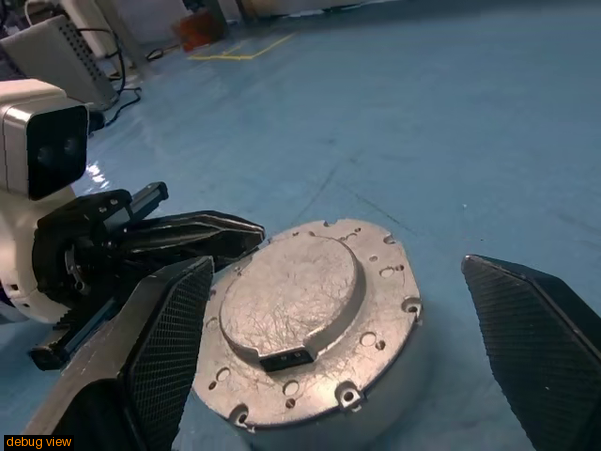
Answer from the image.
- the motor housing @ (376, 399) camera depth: 4.4 inches.
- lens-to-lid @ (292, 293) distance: 5.2 inches.
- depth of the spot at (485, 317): 3.6 inches.
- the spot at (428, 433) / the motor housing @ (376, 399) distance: 1.2 inches.
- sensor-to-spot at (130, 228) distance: 7.2 inches.
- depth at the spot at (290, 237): 6.4 inches.
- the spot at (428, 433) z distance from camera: 4.9 inches.
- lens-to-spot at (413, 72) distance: 13.6 inches.
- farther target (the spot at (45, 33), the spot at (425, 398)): The spot at (45, 33).
